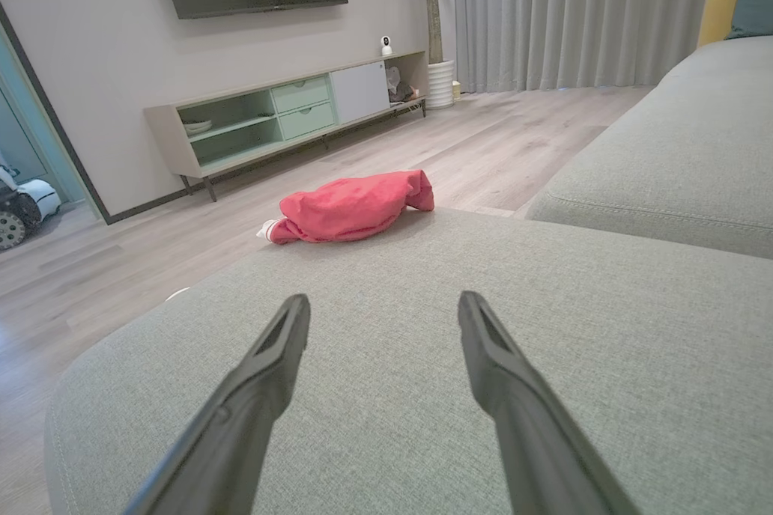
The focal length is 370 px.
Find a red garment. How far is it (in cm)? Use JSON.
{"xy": [353, 206], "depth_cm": 41.5}
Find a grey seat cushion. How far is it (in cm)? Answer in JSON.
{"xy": [719, 171], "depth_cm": 47.3}
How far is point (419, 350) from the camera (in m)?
0.260
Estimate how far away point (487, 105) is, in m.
3.119
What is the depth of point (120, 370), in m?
0.329
